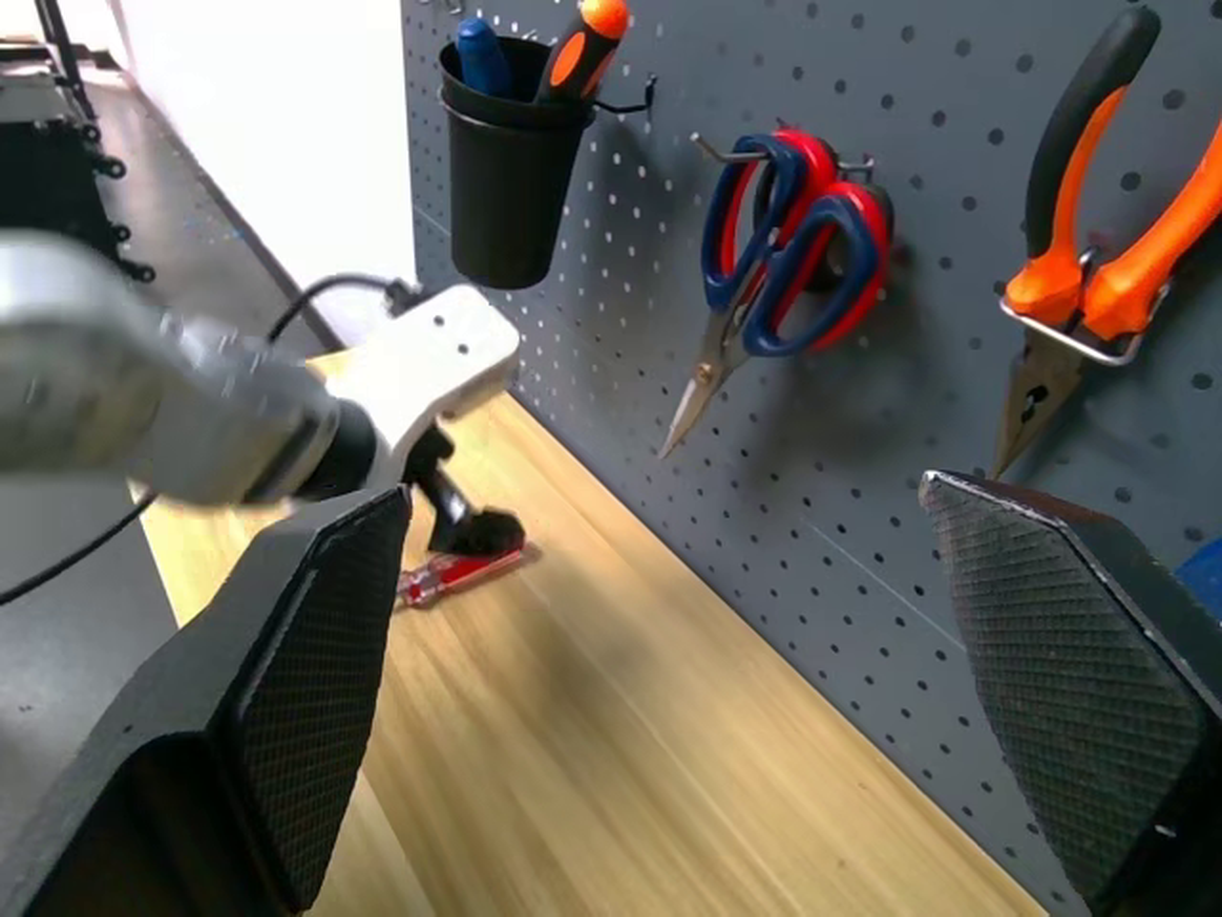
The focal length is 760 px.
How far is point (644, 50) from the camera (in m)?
0.381
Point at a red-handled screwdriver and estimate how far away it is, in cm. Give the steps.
Pixel: (579, 62)
Endpoints: (560, 40), (608, 65)
Size in pixels = sqrt((608 - 560)^2 + (65 - 40)^2) = 54 px
Real size ≈ 2.4 cm
Distance from the camera = focal length * real size / size in pixels = 760 * 2.4 / 54 = 33.8 cm
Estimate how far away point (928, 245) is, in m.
0.288
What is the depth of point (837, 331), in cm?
31.0
